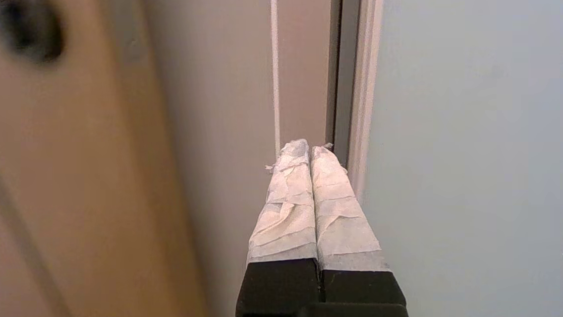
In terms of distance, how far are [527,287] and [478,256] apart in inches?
2.47

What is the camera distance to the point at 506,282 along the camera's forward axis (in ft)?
1.22

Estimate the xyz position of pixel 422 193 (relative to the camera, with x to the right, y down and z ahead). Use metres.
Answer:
(0.158, 0.039, 0.364)

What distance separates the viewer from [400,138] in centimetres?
35.7

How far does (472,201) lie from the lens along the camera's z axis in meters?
0.35

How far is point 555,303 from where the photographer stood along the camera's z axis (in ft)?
1.19

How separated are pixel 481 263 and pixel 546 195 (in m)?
0.10

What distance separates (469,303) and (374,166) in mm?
217

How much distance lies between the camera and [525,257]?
35.2 centimetres

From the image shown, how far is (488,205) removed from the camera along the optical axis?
0.34 meters

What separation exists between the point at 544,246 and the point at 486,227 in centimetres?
5.6

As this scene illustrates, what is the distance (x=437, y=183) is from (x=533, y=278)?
0.15 metres

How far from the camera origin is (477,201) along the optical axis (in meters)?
0.35

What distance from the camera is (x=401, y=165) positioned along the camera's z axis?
0.36m

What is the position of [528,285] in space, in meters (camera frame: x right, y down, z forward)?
(0.278, 0.144, 0.365)

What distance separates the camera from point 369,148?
371mm

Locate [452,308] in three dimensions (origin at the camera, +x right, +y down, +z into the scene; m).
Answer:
(0.220, 0.194, 0.413)
